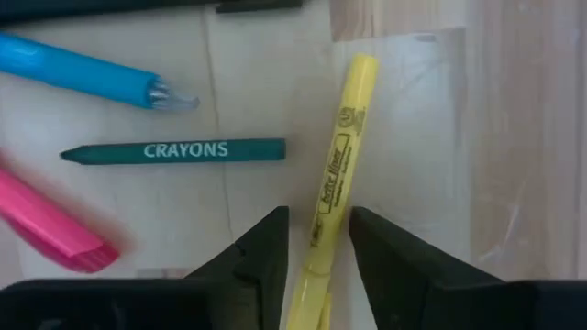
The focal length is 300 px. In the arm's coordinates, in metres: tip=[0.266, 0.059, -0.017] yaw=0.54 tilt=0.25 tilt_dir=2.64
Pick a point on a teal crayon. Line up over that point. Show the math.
Teal crayon: at (175, 151)
Spot straight below the gripper: (322, 217)
Offset right in the image: about -0.053 m
Offset up in the image: about 0.024 m
Image right, in the arm's axes = (cos(yaw), sin(yaw)) = (cos(0.54), sin(0.54)) = (0.858, 0.514)
Image up, in the arm's axes = (-sin(yaw), cos(yaw)) = (-0.514, 0.858)
Move = offset right * image right + offset up * image up = -0.053 * (0.858, 0.514) + 0.024 * (-0.514, 0.858) = (-0.058, -0.007) m
Target = tip + move = (0.266, 0.059) + (-0.058, -0.007) = (0.208, 0.052) m
Distance to move = sqrt((-0.058)^2 + (-0.007)^2) = 0.058 m
Already lined up (within 0.02 m)? 0.058 >= 0.02, so no
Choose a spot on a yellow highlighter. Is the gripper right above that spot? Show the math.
Yellow highlighter: at (335, 156)
Spot straight below the gripper: (322, 217)
Offset right in the image: about 0.004 m
Offset up in the image: about 0.023 m
Image right, in the arm's axes = (cos(yaw), sin(yaw)) = (cos(0.54), sin(0.54)) = (0.858, 0.514)
Image up, in the arm's axes = (-sin(yaw), cos(yaw)) = (-0.514, 0.858)
Move = offset right * image right + offset up * image up = 0.004 * (0.858, 0.514) + 0.023 * (-0.514, 0.858) = (-0.008, 0.022) m
Target = tip + move = (0.266, 0.059) + (-0.008, 0.022) = (0.258, 0.081) m
Distance to move = sqrt((-0.008)^2 + 0.022^2) = 0.023 m
Lined up (within 0.02 m)? 0.023 >= 0.02, so no
